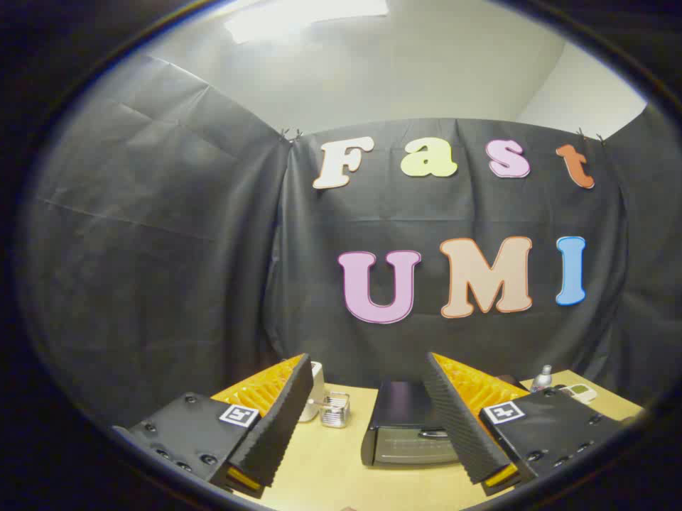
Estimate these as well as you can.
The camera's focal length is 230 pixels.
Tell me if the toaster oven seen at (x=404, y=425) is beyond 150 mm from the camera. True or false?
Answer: true
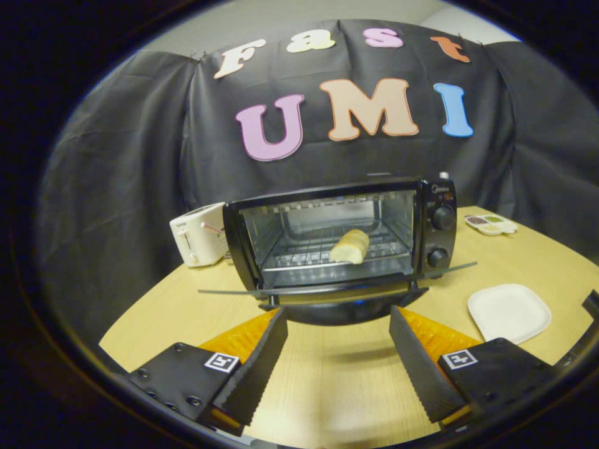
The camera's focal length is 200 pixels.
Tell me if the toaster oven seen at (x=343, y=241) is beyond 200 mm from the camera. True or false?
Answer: true
